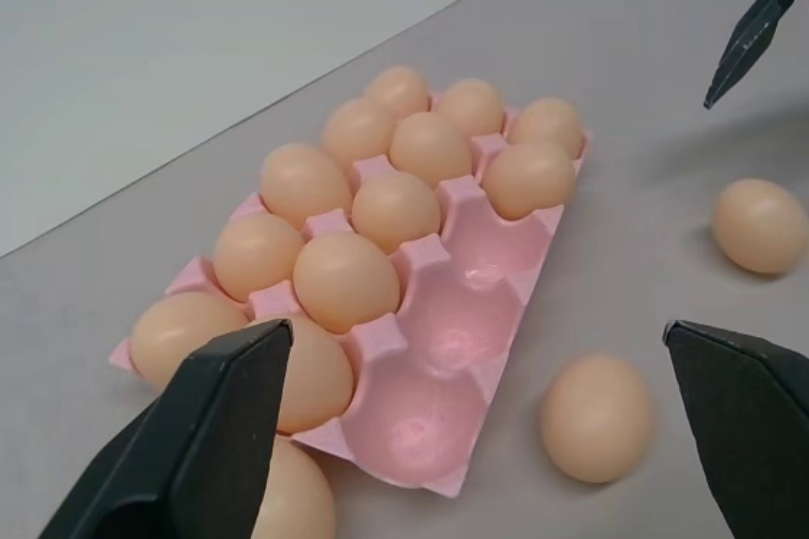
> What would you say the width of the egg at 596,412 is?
3.7 centimeters
